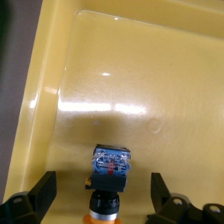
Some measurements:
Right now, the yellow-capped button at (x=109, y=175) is 0.5 cm from the gripper tips.
